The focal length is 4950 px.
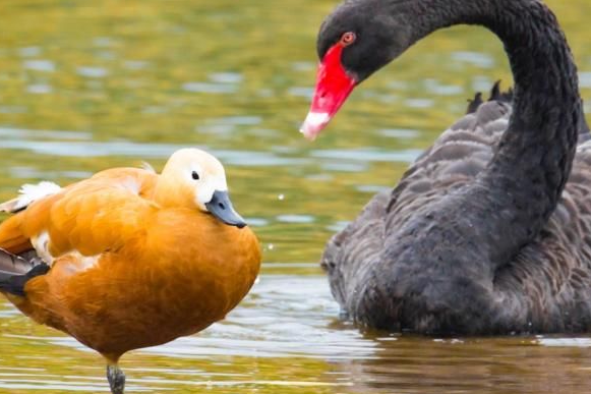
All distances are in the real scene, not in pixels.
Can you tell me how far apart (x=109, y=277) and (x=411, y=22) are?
595cm

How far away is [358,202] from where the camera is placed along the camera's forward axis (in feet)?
88.2

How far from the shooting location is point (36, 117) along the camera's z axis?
30746 mm

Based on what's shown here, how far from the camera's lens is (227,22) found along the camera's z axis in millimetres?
37559

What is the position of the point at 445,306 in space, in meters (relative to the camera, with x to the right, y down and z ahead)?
(0.65, 0.48, 21.41)

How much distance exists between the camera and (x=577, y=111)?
23.6m

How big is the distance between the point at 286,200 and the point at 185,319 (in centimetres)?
1067

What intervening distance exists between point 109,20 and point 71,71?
156 inches

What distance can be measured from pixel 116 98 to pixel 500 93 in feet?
19.2

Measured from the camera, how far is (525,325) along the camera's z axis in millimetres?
21876

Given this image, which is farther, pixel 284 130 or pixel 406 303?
pixel 284 130

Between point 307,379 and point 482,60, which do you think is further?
point 482,60

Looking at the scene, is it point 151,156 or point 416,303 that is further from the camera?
point 151,156

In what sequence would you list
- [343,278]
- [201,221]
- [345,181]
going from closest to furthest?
[201,221]
[343,278]
[345,181]

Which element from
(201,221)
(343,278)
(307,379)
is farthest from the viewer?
(343,278)

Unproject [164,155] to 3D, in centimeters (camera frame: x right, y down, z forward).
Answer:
(-74, -24, 2798)

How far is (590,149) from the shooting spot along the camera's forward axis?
81.4 feet

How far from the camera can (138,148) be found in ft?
93.9

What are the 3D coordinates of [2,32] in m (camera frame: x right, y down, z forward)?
(-2.19, -1.23, 36.95)

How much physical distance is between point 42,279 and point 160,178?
2.18 ft

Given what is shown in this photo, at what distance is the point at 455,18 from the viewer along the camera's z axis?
23.0 metres

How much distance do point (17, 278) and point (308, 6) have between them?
22189 mm

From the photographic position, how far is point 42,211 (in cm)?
1693
